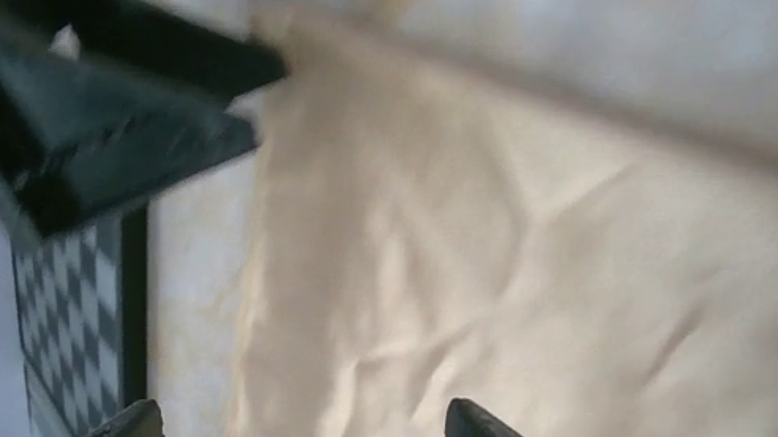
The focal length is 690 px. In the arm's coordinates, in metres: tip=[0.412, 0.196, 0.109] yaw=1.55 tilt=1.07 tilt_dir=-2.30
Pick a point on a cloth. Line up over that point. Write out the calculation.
Cloth: at (519, 257)
Going straight down, the gripper lands at: (567, 340)
Error right in the image ≈ -0.019 m
Error up in the image ≈ 0.023 m
Image right, in the arm's axes = (cos(yaw), sin(yaw)) = (cos(1.55), sin(1.55)) = (0.021, 1.000)
Image up, in the arm's axes = (-sin(yaw), cos(yaw)) = (-1.000, 0.021)
Move = error right × image right + error up × image up = -0.019 × (0.021, 1.000) + 0.023 × (-1.000, 0.021) = (-0.023, -0.019) m
Target = tip + move = (0.412, 0.196) + (-0.023, -0.019) = (0.389, 0.177) m
Distance to move = √((-0.023)² + (-0.019)²) = 0.030 m
Already lined up (within 0.02 m)? 0.030 ≥ 0.02, so no
